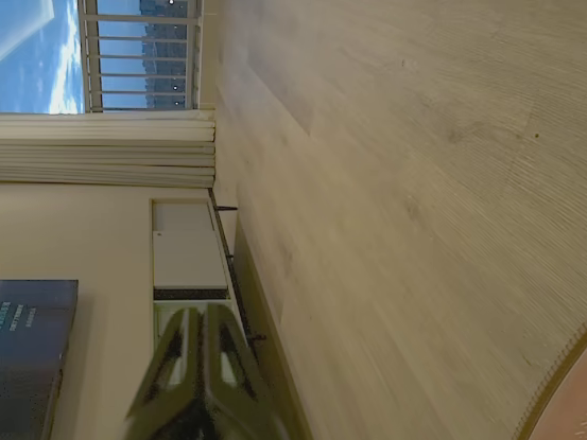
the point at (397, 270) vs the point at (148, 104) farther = point at (148, 104)
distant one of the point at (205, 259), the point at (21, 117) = point at (21, 117)
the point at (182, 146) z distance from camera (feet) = 13.1
